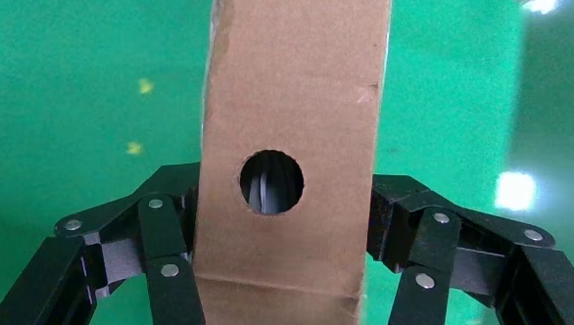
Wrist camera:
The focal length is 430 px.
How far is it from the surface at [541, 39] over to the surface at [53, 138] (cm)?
The distance is about 57.6 cm.
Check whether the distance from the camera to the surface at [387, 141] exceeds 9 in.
Yes.
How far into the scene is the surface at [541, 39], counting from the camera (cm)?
It's about 54.9 cm away.
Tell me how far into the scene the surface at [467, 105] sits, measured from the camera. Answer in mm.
518 mm, roughly.
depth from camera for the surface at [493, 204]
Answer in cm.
It's about 52.4 cm away.
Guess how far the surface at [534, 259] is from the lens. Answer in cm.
It's 10.3 cm away.
